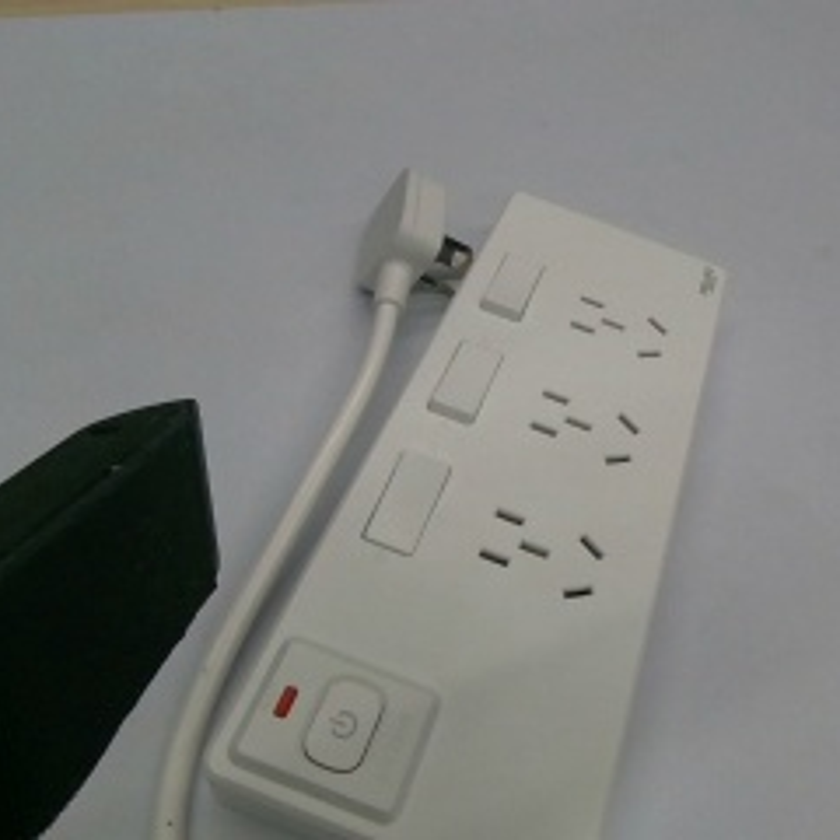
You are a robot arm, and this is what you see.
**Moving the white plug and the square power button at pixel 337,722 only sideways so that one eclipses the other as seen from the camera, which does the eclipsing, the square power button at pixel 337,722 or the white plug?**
the square power button

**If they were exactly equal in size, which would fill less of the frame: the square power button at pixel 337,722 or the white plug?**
the white plug

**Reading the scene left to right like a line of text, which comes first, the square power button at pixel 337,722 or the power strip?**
the square power button

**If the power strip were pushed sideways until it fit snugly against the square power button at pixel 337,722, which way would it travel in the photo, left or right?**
left

